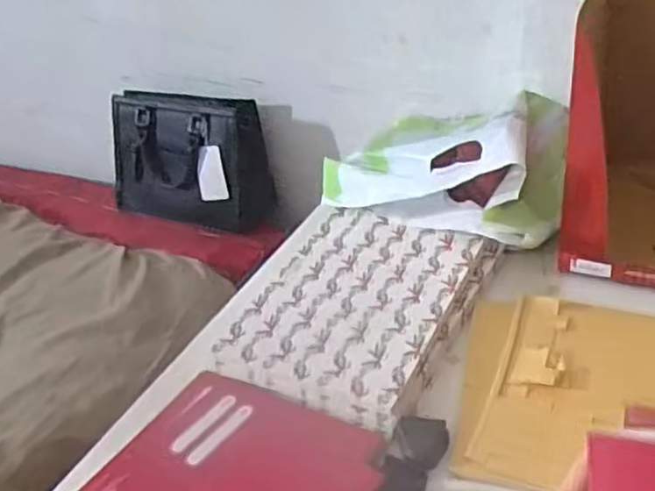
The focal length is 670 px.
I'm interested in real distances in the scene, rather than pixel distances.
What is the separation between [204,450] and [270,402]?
0.065 meters

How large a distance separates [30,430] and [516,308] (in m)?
0.513

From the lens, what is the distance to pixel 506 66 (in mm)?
845

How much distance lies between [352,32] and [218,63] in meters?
0.234

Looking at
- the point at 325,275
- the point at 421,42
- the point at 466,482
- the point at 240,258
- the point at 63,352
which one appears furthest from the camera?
the point at 240,258

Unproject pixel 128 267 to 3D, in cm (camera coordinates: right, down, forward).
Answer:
(-27.7, 3.1, 93.4)

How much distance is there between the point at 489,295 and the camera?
630 mm

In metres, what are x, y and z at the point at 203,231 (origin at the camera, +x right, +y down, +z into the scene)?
(-0.205, -0.022, 1.111)

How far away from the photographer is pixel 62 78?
54.21 inches

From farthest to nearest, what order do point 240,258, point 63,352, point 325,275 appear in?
point 240,258, point 63,352, point 325,275

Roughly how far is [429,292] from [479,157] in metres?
0.137

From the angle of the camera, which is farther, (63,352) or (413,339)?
(63,352)

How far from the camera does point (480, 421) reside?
0.516 meters

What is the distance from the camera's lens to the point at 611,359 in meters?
0.544

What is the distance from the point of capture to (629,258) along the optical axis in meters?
0.659

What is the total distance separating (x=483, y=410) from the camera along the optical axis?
523mm

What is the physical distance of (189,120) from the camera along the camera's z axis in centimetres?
103.6

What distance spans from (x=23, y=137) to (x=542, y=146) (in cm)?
106.7

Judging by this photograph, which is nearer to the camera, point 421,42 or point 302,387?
point 302,387

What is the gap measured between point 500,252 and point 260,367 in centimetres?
27.6

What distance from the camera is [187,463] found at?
512mm

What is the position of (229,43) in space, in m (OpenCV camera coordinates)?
(-0.151, -0.310, 1.030)

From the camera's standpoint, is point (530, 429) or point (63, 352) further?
point (63, 352)
